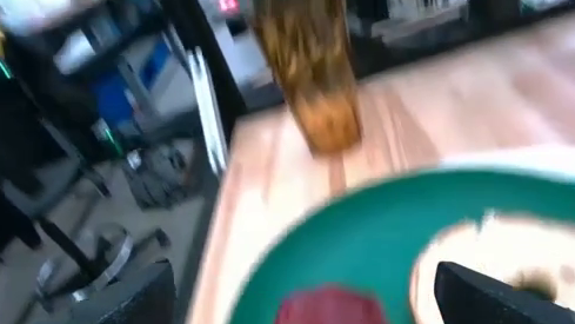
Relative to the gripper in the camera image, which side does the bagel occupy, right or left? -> right
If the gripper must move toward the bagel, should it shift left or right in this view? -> right
